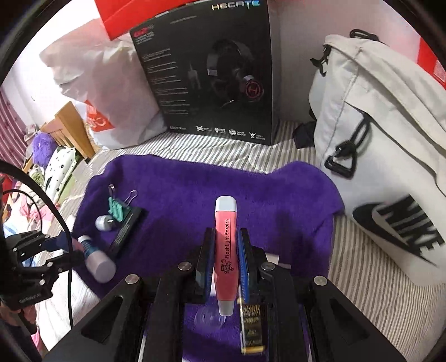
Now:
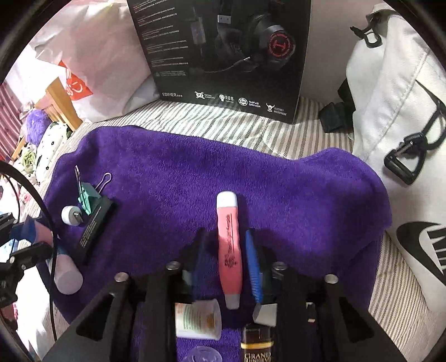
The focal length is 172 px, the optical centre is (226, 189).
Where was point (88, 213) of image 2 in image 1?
[120, 220]
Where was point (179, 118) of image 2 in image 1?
[186, 147]
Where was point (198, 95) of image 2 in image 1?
[198, 128]
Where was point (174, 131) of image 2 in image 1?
[182, 157]
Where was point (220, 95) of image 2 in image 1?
[215, 128]
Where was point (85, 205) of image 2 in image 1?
[117, 214]
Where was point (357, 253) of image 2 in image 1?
[316, 232]
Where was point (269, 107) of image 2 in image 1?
[252, 135]
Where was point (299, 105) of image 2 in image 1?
[277, 129]
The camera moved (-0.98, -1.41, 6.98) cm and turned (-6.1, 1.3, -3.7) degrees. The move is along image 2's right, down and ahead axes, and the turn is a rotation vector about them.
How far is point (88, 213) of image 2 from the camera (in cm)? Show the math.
Match in image 1: (120, 220)
Lens distortion: too large to triangulate
Depth by eye ≈ 14.5 cm
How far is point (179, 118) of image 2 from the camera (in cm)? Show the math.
Match in image 1: (186, 147)
Lens distortion: too large to triangulate
Depth by eye ≈ 21.7 cm
